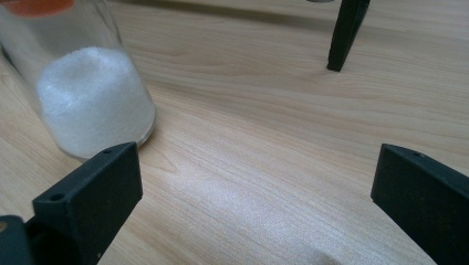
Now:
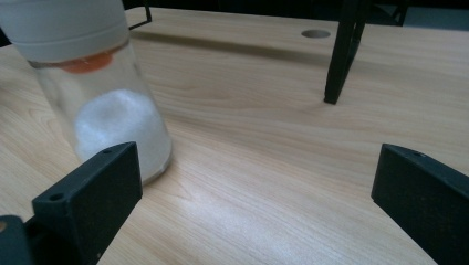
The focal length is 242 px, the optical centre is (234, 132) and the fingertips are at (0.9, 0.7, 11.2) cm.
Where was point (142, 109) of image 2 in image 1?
[116, 68]
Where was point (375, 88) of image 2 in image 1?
[384, 56]
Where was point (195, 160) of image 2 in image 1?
[181, 130]
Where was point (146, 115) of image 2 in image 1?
[121, 74]
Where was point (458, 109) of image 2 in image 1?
out of view
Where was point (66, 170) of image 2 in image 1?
[37, 140]
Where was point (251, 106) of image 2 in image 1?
[247, 73]
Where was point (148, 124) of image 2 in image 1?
[124, 85]
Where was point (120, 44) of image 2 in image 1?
out of view
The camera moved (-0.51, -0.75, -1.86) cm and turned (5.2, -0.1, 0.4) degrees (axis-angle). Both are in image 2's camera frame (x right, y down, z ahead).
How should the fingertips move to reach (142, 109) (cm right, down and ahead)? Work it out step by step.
In image 1: (116, 68)
Lens distortion: small
With the camera's turn undone = (116, 68) rotated by (-5.2, 0.1, -0.4) degrees = (118, 92)
Parallax in x = 118 − 142 = -24 px
Pixels from centre = 118 − 234 = -116 px
Depth = (focal length × move right − pixels from centre × move ahead) / parallax = (242 × (-0.51) − (-116) × (-1.86)) / (-24) = (-123.42 − 215.76) / (-24) = -339.18 / (-24) = 14.1 cm
Right of the camera = (x − centre x) × depth / focal length = (142 − 234) × 14.1 / 242 = -5.4 cm
Down from the camera = (y − centre y) × depth / focal length = (109 − 132) × 14.1 / 242 = -1.3 cm
From the fingertips = (right, down, depth) − fingertips = (-5.4, -1.3, 14.1) − (0.9, 0.7, 11.2) = (-6.3, -2.0, 2.9) cm
Between the fingers? no
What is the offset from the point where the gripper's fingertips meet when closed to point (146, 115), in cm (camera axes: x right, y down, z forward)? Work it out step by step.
In image 1: (121, 74)
Lens distortion: small
With the camera's turn undone = (121, 74) rotated by (-5.2, 0.1, -0.4) degrees = (123, 98)
Parallax in x = 123 − 146 = -23 px
Pixels from centre = 123 − 234 = -111 px
Depth = (focal length × move right − pixels from centre × move ahead) / parallax = (242 × (-0.51) − (-111) × (-1.86)) / (-23) = (-123.42 − 206.46) / (-23) = -329.88 / (-23) = 14.3 cm
Right of the camera = (x − centre x) × depth / focal length = (146 − 234) × 14.3 / 242 = -5.2 cm
Down from the camera = (y − centre y) × depth / focal length = (115 − 132) × 14.3 / 242 = -1.0 cm
From the fingertips = (right, down, depth) − fingertips = (-5.2, -1.0, 14.3) − (0.9, 0.7, 11.2) = (-6.1, -1.7, 3.1) cm
Between the fingers? no
